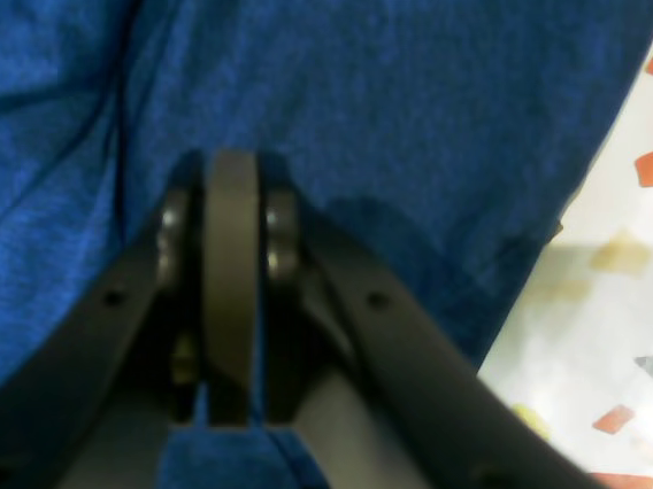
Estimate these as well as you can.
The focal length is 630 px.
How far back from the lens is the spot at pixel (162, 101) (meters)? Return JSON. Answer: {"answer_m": 0.164}
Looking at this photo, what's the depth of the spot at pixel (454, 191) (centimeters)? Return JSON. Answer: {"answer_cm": 15.8}
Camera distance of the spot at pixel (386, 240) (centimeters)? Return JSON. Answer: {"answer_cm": 16.6}
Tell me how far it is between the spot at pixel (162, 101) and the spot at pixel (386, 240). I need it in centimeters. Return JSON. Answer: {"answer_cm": 6.9}
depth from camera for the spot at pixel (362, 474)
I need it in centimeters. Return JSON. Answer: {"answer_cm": 7.7}
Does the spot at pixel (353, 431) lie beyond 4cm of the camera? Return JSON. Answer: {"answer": true}
